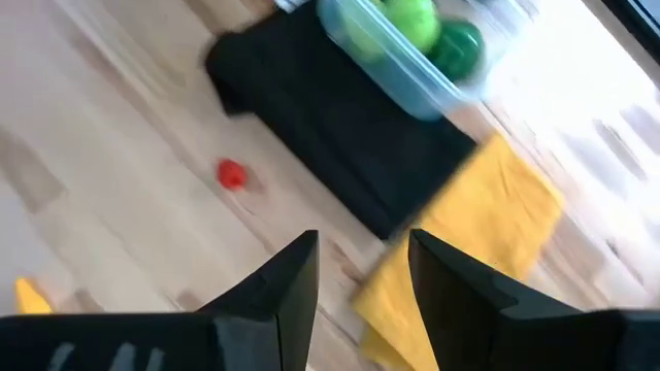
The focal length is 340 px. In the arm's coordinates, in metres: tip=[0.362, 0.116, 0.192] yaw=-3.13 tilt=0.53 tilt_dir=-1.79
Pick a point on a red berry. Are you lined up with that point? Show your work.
Red berry: at (231, 174)
Going straight down, the gripper lands at: (319, 240)
Error right in the picture ≈ -0.077 m
Error up in the picture ≈ 0.055 m
Picture right, in the arm's axes = (cos(yaw), sin(yaw)) = (cos(-3.13), sin(-3.13)) = (-1.000, -0.012)
Picture up, in the arm's axes = (-sin(yaw), cos(yaw)) = (0.012, -1.000)
Move = error right × picture right + error up × picture up = -0.077 × (-1.000, -0.012) + 0.055 × (0.012, -1.000) = (0.078, -0.054) m
Target = tip + move = (0.362, 0.116) + (0.078, -0.054) = (0.440, 0.062) m
Length of the move = √(0.078² + (-0.054)²) = 0.095 m
Lined up (within 0.02 m)? 0.095 ≥ 0.02, so no
